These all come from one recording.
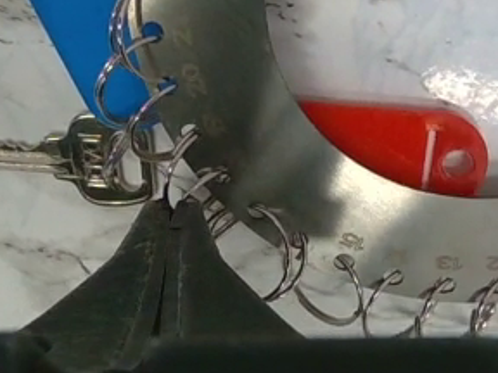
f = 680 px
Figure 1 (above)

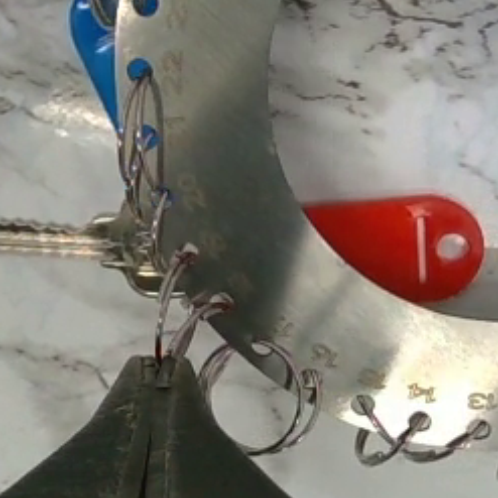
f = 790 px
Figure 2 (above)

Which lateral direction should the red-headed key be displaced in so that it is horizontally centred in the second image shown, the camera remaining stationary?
Left.
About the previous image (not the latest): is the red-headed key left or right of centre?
Right.
